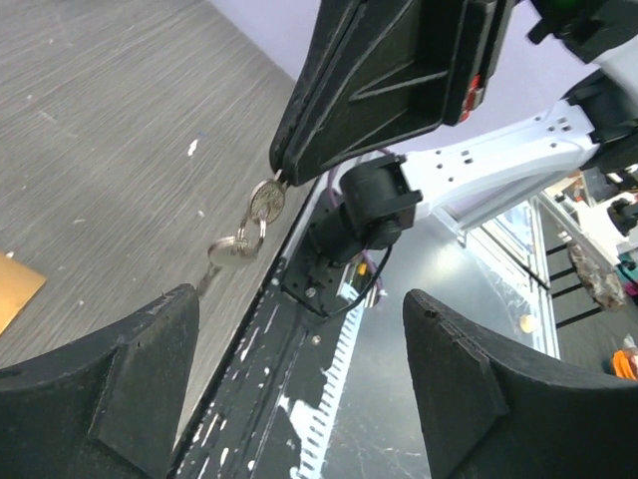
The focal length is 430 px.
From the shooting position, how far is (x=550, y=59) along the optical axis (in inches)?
24.55

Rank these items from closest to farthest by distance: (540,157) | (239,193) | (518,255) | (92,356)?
(92,356), (540,157), (239,193), (518,255)

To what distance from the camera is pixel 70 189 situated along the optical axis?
1.255 feet

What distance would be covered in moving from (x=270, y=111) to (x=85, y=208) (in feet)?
1.085

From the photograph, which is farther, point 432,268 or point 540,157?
point 432,268

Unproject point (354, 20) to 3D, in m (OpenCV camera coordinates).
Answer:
(0.012, -0.077, 0.152)

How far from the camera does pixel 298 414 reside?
1.383 feet

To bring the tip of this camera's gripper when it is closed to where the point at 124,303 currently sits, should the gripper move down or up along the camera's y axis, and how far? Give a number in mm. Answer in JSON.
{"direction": "down", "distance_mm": 37}

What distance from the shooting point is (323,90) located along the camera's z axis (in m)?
0.150

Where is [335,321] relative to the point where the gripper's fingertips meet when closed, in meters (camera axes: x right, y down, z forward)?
(0.026, 0.078, 0.361)

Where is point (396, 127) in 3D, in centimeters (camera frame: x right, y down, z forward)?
(3.3, -4.8, 18.6)

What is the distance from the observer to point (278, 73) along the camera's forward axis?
2.289 feet

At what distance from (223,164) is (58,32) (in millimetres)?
224

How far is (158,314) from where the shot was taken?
107 mm

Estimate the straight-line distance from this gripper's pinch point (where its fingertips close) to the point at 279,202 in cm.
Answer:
3.5

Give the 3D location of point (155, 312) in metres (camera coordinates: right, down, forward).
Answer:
(-0.042, 0.019, 0.108)

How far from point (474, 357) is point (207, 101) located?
0.542 metres

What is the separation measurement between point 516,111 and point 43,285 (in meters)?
0.680

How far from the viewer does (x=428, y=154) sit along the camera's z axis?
0.462 m

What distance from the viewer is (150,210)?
425 mm

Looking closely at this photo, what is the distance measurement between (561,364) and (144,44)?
1.928 ft

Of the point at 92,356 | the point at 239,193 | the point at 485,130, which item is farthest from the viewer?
the point at 485,130

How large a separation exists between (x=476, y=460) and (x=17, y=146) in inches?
16.99

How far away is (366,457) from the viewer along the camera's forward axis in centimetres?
44.8

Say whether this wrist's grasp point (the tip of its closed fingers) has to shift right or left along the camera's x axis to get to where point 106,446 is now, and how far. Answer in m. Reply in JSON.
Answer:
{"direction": "left", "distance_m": 0.032}

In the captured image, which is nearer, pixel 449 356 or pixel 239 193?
pixel 449 356
